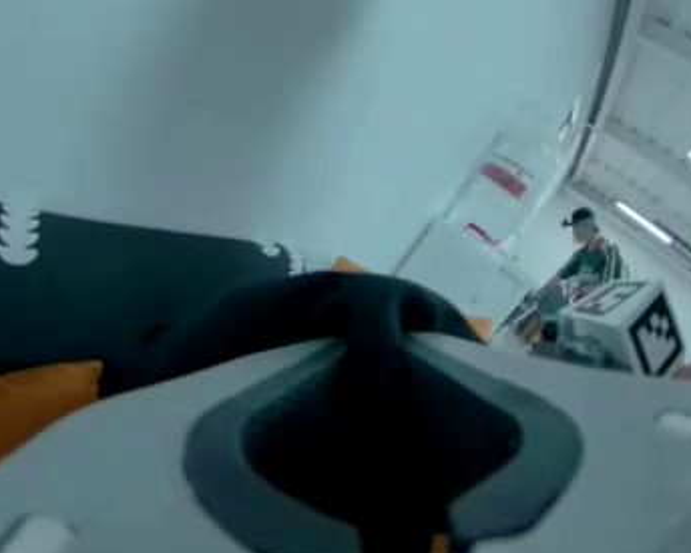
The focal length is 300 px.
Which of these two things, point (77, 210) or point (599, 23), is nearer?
point (77, 210)

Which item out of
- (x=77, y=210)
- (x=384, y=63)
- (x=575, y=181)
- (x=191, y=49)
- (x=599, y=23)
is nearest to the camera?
(x=191, y=49)

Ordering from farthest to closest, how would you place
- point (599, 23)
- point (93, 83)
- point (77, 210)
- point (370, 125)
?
point (599, 23)
point (370, 125)
point (77, 210)
point (93, 83)

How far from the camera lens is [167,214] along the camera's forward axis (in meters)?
0.405

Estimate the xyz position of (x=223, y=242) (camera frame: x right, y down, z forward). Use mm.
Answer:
(-208, -52, 504)

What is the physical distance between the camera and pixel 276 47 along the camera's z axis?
12.59 inches

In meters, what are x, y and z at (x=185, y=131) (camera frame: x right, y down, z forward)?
(-0.209, -0.175, 0.334)

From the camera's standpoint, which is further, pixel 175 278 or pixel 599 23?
pixel 599 23

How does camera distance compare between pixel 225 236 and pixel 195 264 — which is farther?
pixel 225 236

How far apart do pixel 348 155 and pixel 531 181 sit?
2.524ft

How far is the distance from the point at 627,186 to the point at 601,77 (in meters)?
2.906

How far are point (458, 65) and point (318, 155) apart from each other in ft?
1.434

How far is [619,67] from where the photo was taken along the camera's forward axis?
155.0cm

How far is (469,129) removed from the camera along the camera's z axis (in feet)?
2.755

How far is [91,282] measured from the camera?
0.335 metres

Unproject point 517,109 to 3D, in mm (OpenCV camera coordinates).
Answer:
(693, -630, 974)

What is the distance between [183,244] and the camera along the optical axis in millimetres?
442

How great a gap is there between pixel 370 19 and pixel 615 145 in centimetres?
460.3

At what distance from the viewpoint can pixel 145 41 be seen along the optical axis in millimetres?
226

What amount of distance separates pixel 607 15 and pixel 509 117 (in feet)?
4.816

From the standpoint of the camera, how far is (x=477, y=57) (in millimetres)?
602

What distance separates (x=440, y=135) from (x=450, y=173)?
240mm

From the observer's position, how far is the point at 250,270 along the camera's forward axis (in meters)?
0.554
